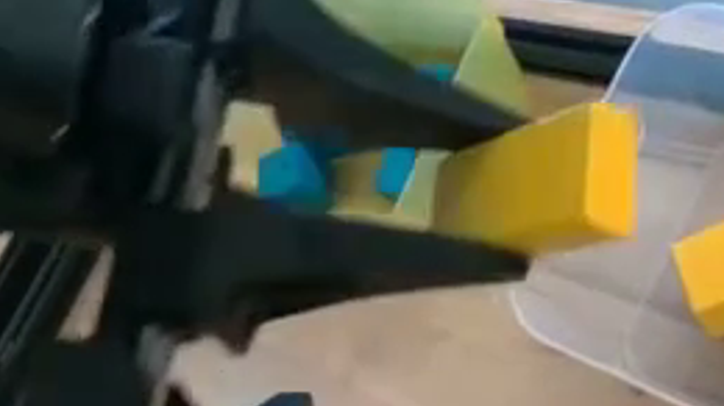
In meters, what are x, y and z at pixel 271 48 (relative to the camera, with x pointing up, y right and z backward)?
(0.037, -0.021, -0.226)

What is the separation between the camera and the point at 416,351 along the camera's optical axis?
1.446 feet

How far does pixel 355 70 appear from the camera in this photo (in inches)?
9.19

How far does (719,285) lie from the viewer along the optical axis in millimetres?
328

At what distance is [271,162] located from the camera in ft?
1.68

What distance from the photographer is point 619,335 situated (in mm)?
380

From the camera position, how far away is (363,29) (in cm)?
49.3

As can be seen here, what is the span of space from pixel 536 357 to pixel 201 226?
242mm

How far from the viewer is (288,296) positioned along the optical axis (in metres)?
0.21

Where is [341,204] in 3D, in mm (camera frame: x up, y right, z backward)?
(-2, -10, -514)

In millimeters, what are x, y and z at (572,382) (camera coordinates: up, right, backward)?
(-79, 93, -384)

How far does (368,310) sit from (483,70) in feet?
0.45

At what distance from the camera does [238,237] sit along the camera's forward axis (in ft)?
0.66

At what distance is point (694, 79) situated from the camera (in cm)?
39.3
